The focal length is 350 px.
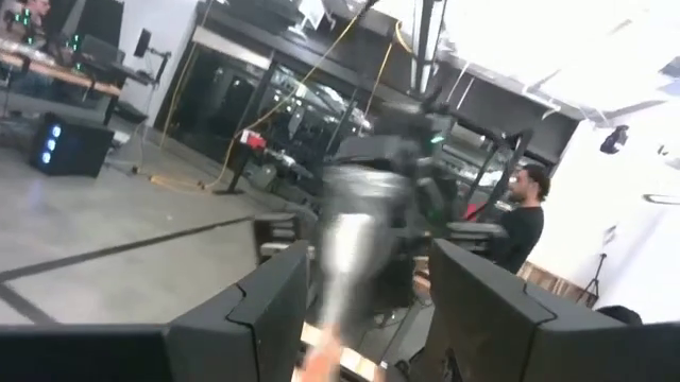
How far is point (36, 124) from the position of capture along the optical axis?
120.15 inches

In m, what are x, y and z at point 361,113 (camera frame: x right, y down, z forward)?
(0.276, -1.152, 4.881)

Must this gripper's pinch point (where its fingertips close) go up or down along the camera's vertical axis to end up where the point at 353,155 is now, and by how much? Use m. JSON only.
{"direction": "up", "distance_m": 0.046}

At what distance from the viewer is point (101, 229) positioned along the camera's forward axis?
248.8 centimetres

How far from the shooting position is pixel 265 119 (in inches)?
196.95

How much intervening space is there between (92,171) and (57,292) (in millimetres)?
1824

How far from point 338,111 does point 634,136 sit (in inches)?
150.30

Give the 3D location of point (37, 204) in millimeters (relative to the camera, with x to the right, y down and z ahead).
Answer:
(-2151, 71, 2404)

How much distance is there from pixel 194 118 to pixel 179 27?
1250 millimetres

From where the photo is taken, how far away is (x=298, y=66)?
4.896 meters

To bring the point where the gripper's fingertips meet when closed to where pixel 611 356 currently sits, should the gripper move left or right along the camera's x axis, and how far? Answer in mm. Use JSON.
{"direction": "right", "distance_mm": 25}

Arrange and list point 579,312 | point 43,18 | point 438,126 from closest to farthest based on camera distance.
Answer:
point 579,312 < point 438,126 < point 43,18

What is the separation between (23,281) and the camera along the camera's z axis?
1.731 m

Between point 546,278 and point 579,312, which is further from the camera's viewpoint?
point 546,278

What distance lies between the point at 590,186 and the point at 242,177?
4.936 metres

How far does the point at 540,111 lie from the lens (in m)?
4.758

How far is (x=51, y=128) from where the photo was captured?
283.7 cm

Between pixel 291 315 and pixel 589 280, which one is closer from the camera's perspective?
pixel 291 315

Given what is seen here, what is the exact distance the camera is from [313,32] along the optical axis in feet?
15.839

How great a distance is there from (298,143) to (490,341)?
16.528 feet

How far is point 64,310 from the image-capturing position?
168.1 cm

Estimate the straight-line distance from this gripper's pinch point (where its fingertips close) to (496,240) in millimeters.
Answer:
146

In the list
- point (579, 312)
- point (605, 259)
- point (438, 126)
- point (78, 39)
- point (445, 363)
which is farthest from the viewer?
point (605, 259)

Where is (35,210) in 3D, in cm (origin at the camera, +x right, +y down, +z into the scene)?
(-209.5, 11.2, 232.5)

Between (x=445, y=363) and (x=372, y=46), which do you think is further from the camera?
(x=372, y=46)

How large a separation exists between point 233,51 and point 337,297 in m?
5.455

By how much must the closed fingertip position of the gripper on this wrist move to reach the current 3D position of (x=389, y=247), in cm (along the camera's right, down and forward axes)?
(2.0, 1.5, 11.1)
